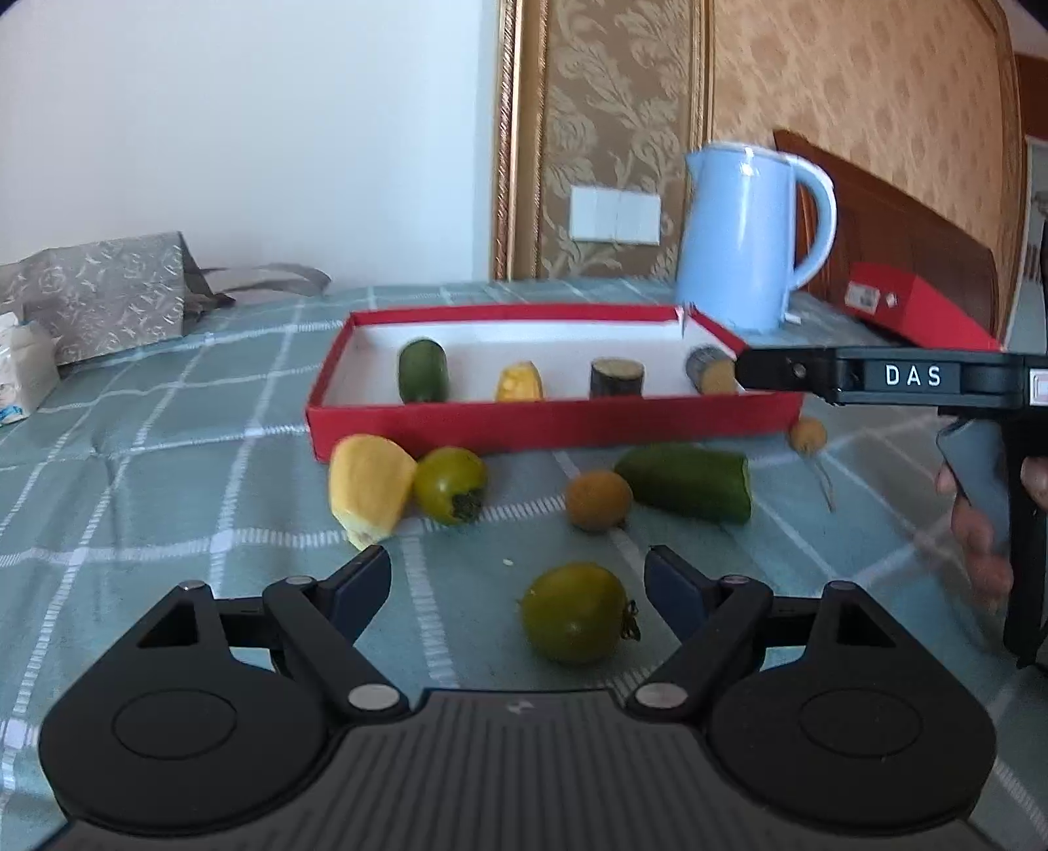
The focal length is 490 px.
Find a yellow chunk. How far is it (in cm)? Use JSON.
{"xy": [519, 381], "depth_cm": 26.4}
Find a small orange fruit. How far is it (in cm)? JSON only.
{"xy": [598, 499], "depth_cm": 21.1}
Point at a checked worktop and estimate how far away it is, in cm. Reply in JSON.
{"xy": [164, 459], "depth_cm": 24.4}
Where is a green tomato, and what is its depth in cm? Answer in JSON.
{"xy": [577, 614], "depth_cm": 14.5}
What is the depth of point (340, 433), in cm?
24.7
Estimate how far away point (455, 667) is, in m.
0.153
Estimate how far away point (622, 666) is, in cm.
15.6
